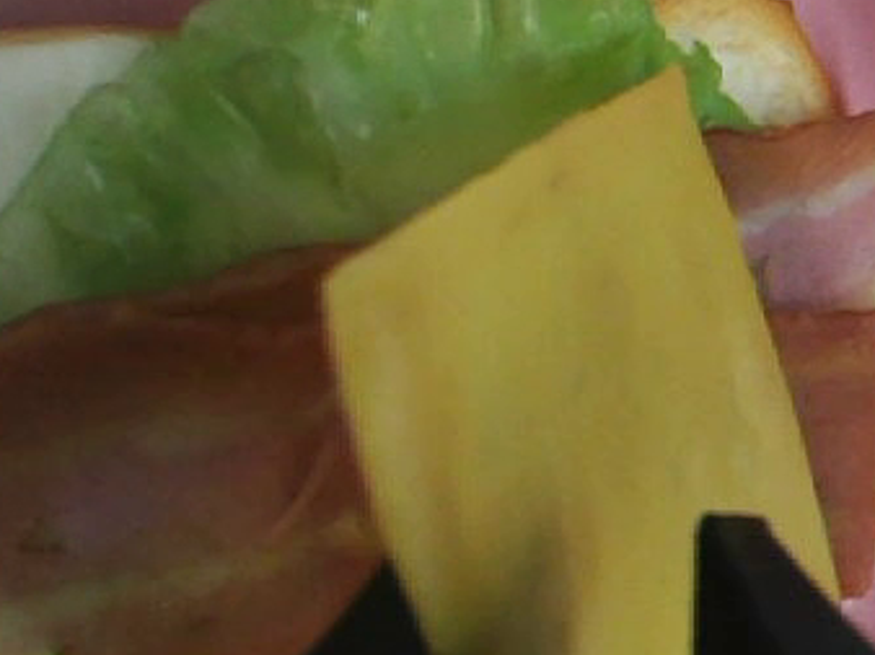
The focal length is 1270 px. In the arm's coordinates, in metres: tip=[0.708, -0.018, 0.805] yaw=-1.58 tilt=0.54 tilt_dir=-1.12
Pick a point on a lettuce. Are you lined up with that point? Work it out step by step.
Lettuce: at (343, 86)
Going straight down, the gripper lands at: (576, 610)
Offset right in the picture ≈ -0.008 m
Offset up in the picture ≈ 0.049 m
Picture right, in the arm's axes = (cos(yaw), sin(yaw)) = (cos(-1.58), sin(-1.58)) = (-0.009, -1.000)
Picture up, in the arm's axes = (-sin(yaw), cos(yaw)) = (1.000, -0.009)
Move = offset right * picture right + offset up * picture up = -0.008 * (-0.009, -1.000) + 0.049 * (1.000, -0.009) = (0.049, 0.008) m
Goal = tip + move = (0.708, -0.018) + (0.049, 0.008) = (0.757, -0.010) m
Distance to move = sqrt(0.049^2 + 0.008^2) = 0.050 m
Lined up (within 0.02 m)? 0.050 >= 0.02, so no
